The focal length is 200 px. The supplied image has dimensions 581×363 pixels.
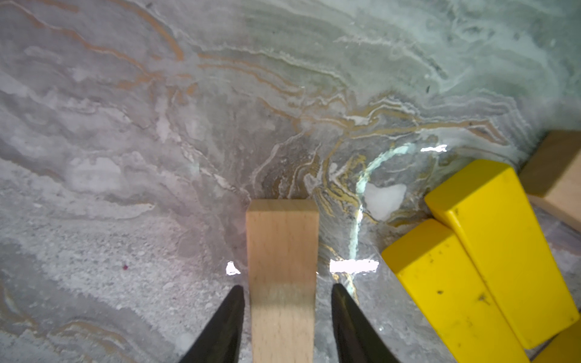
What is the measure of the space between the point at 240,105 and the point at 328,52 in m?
0.040

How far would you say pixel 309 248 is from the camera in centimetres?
8.4

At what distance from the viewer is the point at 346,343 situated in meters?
0.075

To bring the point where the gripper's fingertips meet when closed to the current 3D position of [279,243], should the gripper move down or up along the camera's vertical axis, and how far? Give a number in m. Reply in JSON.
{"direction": "up", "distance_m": 0.025}

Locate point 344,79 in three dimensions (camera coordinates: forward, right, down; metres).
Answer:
(0.083, 0.023, -0.038)

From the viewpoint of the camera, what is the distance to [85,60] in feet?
0.257

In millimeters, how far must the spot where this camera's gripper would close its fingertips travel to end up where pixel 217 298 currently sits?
39

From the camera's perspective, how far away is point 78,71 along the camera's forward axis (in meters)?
0.079

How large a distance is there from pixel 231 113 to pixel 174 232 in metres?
0.059

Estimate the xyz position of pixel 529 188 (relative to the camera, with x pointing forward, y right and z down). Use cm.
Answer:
(8.9, 10.6, 0.4)

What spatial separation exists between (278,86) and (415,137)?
0.063 metres

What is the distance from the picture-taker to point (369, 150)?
90 mm

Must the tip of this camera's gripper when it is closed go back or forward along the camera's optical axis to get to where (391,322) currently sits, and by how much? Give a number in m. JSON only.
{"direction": "forward", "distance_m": 0.018}

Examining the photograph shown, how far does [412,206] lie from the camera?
9.7 centimetres

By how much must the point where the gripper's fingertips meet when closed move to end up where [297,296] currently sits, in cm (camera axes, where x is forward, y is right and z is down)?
(-0.6, 0.4, -0.2)

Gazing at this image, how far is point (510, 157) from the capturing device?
9.3cm

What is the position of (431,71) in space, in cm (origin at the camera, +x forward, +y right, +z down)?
(8.4, 5.9, -4.1)

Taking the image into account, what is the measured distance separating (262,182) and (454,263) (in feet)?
0.298

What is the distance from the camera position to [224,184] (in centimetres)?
9.1

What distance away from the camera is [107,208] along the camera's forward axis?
9.2cm

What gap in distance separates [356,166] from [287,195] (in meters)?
0.033

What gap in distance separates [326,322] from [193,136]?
11.2cm
